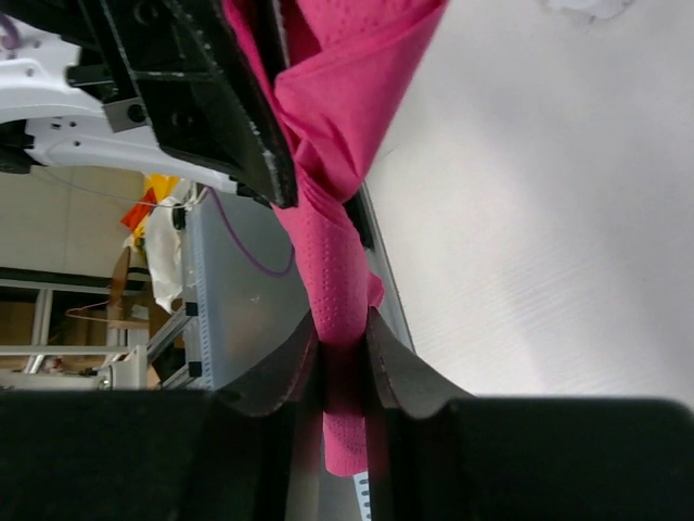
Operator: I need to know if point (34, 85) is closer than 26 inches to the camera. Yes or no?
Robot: yes
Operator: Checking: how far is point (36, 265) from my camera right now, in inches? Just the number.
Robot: 91.9
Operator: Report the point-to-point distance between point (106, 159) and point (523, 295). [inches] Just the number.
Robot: 16.3
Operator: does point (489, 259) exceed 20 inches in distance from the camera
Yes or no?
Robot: no
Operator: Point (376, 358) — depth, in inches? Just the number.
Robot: 3.7
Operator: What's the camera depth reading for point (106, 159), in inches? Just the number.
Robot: 16.4
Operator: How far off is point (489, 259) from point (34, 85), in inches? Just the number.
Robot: 14.4
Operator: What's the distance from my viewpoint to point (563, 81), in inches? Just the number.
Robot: 13.7
